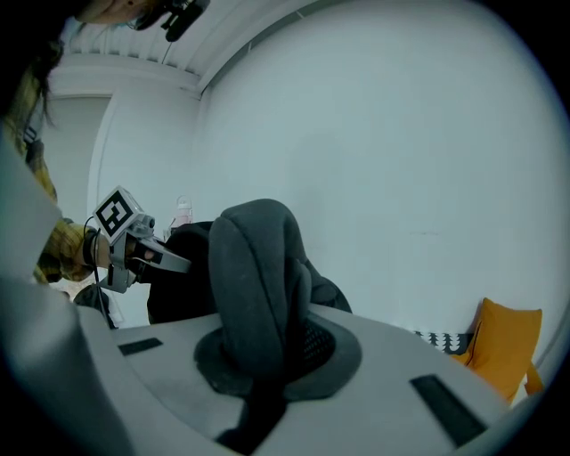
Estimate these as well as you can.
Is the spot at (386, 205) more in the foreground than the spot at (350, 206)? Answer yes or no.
yes
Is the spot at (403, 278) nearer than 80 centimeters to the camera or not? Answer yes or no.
yes
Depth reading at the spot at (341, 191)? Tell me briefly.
Its depth is about 46.5 centimeters.
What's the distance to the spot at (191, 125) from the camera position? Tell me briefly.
It's 110.3 centimeters away.
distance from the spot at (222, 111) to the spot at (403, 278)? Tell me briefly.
~165.7 centimeters
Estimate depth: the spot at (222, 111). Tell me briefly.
91.6 centimeters or so.
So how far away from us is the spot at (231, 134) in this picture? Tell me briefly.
Looks like 83.8 centimeters.
